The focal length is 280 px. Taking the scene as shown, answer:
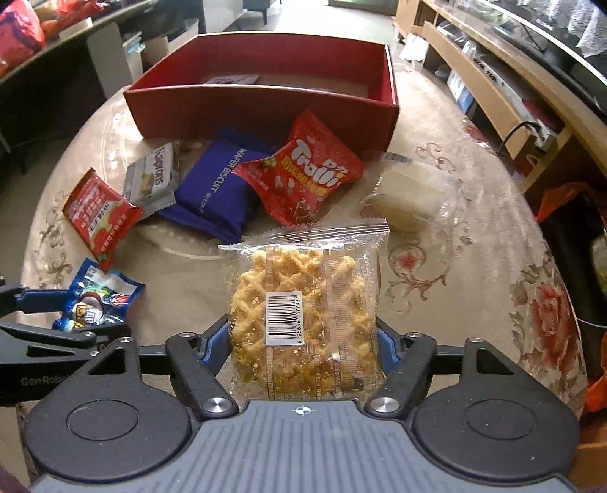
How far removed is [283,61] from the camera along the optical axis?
1.049ft

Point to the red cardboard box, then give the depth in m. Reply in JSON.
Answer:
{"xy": [262, 110], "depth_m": 0.224}

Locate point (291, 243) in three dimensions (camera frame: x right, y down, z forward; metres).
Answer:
(-0.006, -0.006, 0.133)

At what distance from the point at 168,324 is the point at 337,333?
0.129m

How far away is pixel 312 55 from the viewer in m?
0.308

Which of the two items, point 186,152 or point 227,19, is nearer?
point 186,152

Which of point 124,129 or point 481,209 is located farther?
point 124,129

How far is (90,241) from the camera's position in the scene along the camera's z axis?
0.191 meters

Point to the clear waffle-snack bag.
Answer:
[305,299]

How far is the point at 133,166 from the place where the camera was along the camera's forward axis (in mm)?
229

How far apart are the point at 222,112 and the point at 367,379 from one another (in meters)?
0.243

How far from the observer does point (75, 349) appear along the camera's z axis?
0.095 m

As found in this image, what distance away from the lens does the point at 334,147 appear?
0.229 metres

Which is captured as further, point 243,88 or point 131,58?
point 131,58

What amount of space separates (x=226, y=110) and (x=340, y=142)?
0.108m

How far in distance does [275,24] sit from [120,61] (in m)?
1.311

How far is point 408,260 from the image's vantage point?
8.22 inches

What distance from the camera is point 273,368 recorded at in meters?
0.106

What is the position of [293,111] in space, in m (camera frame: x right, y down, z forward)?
(-0.008, -0.124, 0.221)
